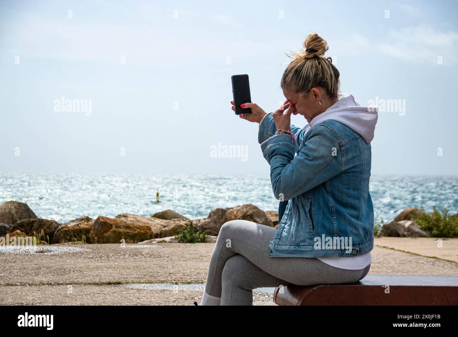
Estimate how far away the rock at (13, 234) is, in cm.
843.0
